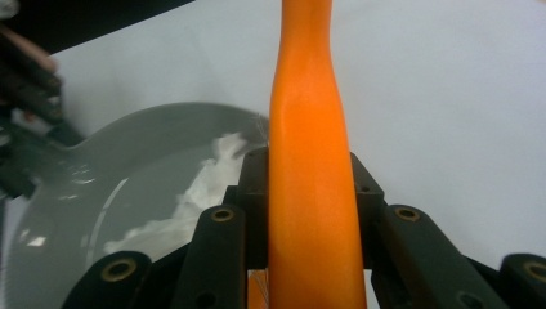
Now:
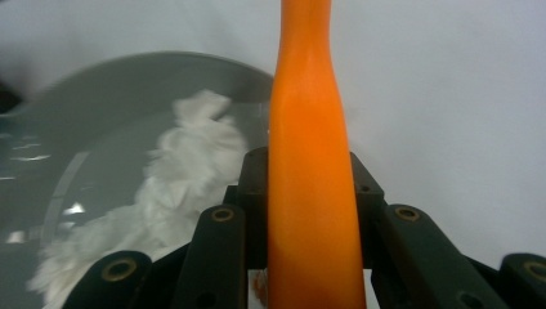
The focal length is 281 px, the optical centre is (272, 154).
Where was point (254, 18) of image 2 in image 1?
[248, 74]
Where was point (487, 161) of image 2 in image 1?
[428, 185]
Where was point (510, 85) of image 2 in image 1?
[444, 127]
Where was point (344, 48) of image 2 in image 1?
hidden
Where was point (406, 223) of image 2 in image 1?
on the gripper
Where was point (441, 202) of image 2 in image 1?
hidden
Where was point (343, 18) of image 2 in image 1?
hidden
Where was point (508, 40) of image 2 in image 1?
[442, 93]
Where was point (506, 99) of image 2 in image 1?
[442, 137]
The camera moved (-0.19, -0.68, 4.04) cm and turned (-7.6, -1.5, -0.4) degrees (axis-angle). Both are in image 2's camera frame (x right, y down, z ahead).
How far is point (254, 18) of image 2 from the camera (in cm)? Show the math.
Same point in image 1: (248, 74)
Lens distortion: small
Corrected for the turn = (248, 74) rotated by (7.6, 1.5, 0.4) degrees = (255, 32)
Shift in y = 32 - 18 = 14 px
Pixels from centre = 32 - 154 = -122 px
Depth = (focal length × move down - pixels from centre × move ahead) / shift = (281 × (-0.68) - (-122) × 4.04) / 14 = (-191.08 - (-492.88)) / 14 = 301.8 / 14 = 21.6 cm
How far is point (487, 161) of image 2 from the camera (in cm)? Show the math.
Same point in image 1: (428, 185)
Lens distortion: small
Corrected for the turn = (428, 185) rotated by (7.6, 1.5, 0.4) degrees = (437, 149)
Shift in x = 437 - 487 = -50 px
Pixels from centre = 437 - 272 = 165 px
Depth = (focal length × move right - pixels from centre × move ahead) / shift = (281 × (-0.19) - 165 × 4.04) / (-50) = (-53.39 - 666.6) / (-50) = -719.99 / (-50) = 14.4 cm
